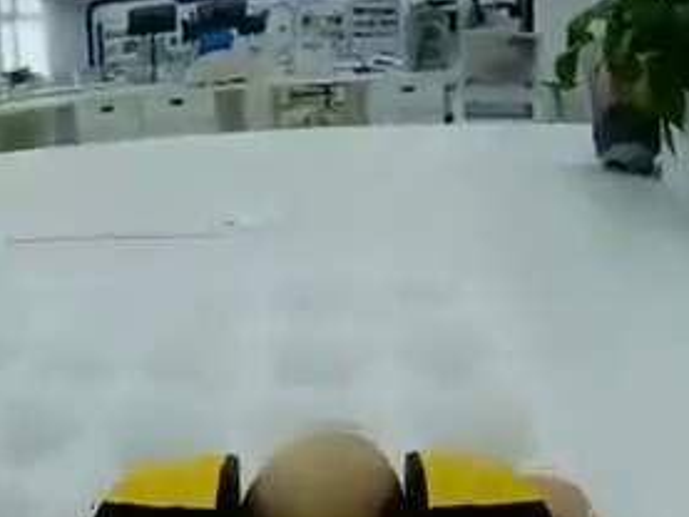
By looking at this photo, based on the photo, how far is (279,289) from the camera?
356mm

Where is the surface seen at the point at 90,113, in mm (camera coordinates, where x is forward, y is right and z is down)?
(2507, -1362, -763)

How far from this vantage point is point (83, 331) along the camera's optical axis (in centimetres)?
24.4

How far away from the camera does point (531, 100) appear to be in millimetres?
2681

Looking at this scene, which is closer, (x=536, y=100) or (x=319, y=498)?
(x=319, y=498)

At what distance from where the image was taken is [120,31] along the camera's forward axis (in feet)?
16.11

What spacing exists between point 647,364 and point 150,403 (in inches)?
9.79

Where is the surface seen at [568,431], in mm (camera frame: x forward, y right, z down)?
(211, 100, 79)

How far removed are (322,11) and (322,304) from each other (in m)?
5.17

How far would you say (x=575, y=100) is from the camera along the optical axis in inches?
107.70

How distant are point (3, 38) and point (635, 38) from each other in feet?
20.39

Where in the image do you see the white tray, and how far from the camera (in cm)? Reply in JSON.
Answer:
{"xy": [140, 391], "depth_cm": 20.5}

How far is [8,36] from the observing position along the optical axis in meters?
4.57

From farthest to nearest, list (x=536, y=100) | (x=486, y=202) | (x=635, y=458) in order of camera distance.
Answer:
1. (x=536, y=100)
2. (x=486, y=202)
3. (x=635, y=458)

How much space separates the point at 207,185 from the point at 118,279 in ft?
0.89

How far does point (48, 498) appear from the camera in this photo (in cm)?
14.0

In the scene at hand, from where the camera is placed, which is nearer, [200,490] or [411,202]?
[200,490]

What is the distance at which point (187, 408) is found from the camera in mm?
199
